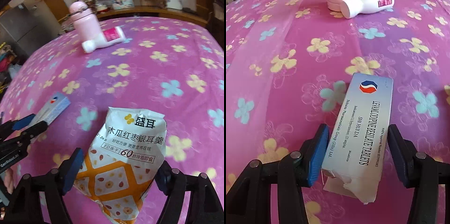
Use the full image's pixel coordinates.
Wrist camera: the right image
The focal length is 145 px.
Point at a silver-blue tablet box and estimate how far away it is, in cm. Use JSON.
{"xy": [367, 116], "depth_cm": 12.2}
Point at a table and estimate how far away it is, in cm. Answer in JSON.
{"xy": [266, 57], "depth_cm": 19.6}
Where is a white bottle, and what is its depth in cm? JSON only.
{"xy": [369, 2], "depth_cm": 23.7}
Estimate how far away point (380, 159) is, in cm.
10.1
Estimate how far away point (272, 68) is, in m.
0.184
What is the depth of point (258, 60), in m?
0.194
